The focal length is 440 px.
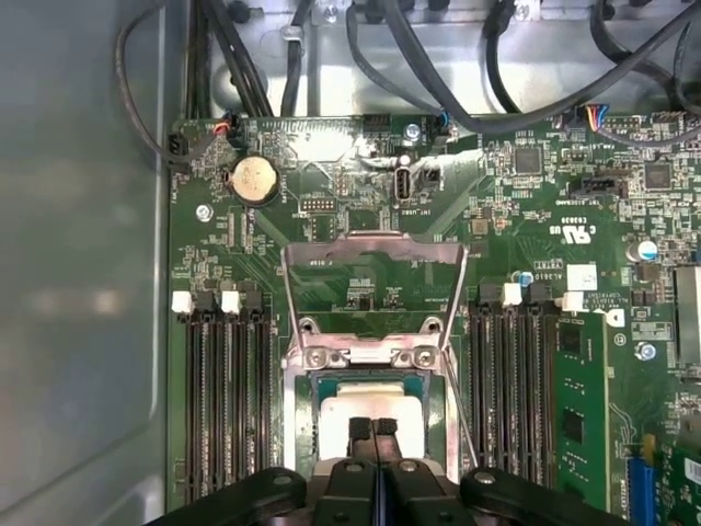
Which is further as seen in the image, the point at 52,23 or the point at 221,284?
the point at 221,284

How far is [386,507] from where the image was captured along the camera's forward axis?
11.1 centimetres

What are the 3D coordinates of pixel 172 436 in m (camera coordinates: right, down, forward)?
(-0.077, 0.074, 0.190)

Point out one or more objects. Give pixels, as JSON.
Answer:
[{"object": "cpu cover", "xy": [375, 250]}]

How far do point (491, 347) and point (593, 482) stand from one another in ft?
0.199

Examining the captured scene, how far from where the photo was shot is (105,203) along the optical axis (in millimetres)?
152

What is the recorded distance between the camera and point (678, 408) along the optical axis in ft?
0.613

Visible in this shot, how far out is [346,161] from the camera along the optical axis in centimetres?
19.7

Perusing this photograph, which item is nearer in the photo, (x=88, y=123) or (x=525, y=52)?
(x=88, y=123)

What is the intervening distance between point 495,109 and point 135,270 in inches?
7.03

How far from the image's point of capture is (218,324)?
0.616 feet

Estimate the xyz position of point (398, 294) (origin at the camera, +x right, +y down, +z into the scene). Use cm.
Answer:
(2.2, 1.2, 19.3)

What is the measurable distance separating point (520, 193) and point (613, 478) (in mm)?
130

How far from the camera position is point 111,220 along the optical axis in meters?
0.155

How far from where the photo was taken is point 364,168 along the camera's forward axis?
196 millimetres

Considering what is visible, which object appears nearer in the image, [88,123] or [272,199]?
[88,123]

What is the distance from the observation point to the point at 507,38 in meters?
0.211

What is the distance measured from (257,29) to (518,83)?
13.3 centimetres
